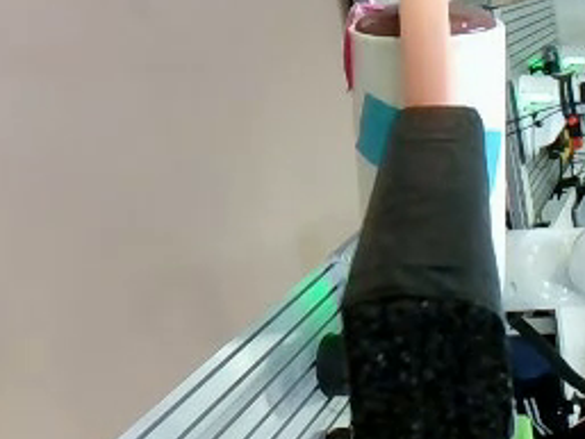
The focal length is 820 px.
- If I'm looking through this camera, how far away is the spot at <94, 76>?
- Approximately 0.472 m
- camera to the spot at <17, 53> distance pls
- Approximately 0.418 m
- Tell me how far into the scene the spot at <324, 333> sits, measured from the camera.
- Approximately 1.007 m
